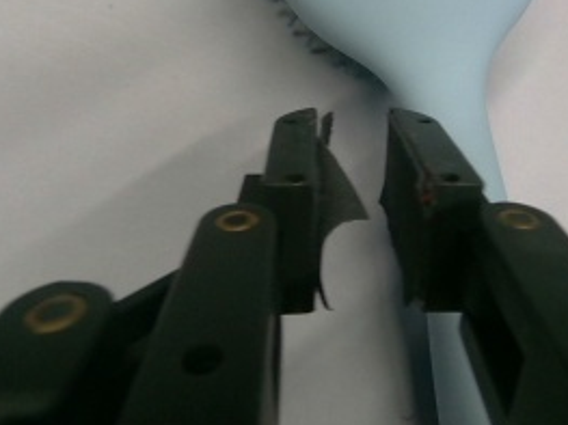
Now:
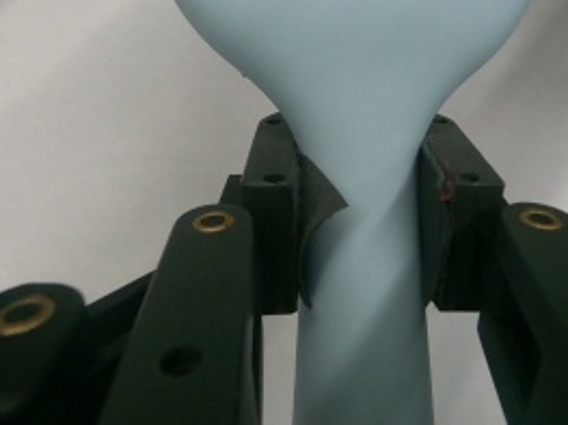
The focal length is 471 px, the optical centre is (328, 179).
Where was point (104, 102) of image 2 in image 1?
out of view
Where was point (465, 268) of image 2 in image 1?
on the gripper
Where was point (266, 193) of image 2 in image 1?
on the gripper
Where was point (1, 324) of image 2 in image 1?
on the gripper
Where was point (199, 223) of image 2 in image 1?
on the gripper
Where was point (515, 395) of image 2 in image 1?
on the gripper
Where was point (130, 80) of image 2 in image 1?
out of view
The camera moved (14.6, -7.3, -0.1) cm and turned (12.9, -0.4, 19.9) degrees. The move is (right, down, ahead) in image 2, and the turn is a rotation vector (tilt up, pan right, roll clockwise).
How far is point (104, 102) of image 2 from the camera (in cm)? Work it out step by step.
In image 1: out of view, so can't triangulate
Depth ≈ 18.5 cm
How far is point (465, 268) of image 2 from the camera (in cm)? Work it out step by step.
In image 1: it moves with the camera, so can't triangulate
Depth ≈ 8.0 cm
